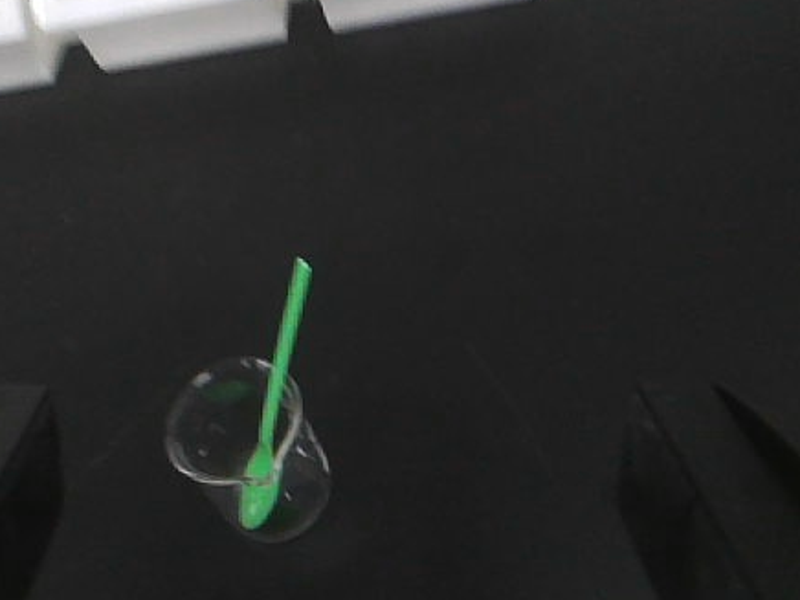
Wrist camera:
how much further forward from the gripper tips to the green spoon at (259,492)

About 16.0 cm

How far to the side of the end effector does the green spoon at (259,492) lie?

Left: 2.7 cm

